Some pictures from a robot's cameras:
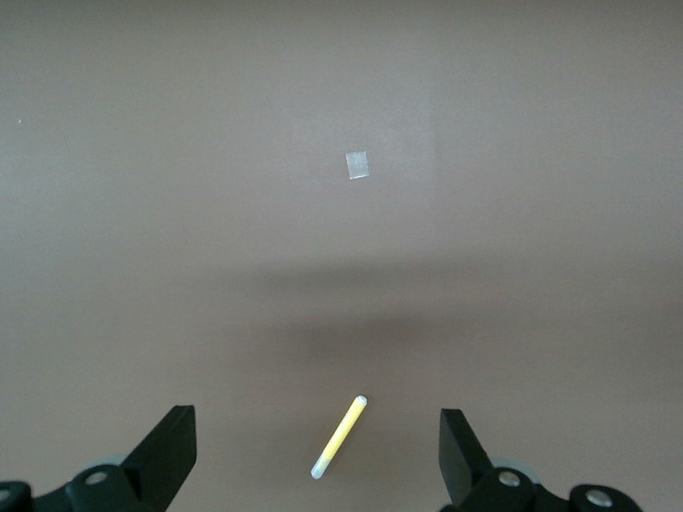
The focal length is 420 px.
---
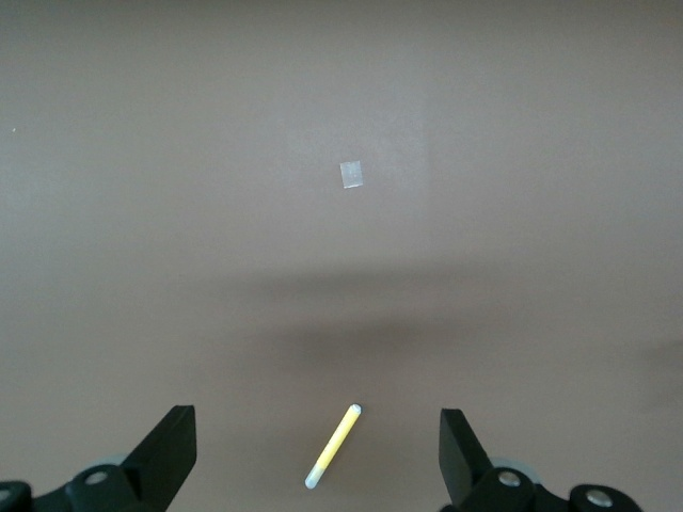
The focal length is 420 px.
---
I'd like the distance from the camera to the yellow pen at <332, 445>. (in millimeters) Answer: 544
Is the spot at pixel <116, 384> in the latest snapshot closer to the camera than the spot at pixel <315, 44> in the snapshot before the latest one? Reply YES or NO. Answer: NO
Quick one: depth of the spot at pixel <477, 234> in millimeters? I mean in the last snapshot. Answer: 504
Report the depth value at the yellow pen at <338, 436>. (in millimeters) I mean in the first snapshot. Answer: 545
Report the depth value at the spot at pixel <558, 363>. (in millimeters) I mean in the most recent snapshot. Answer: 523
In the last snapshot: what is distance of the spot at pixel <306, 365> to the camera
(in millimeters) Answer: 537
